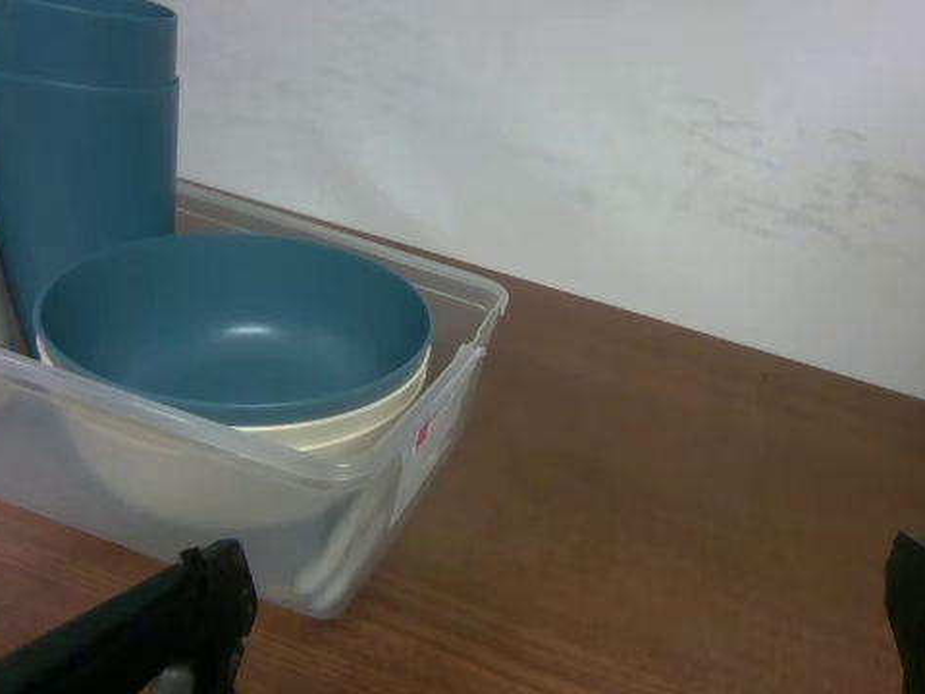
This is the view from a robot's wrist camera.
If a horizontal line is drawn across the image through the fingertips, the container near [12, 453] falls above it.
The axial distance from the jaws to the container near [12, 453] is 13.9 centimetres.
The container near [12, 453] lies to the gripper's left.
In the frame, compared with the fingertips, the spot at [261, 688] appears lower.
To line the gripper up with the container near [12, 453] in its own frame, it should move 22.3 centimetres left and 7.5 centimetres down.
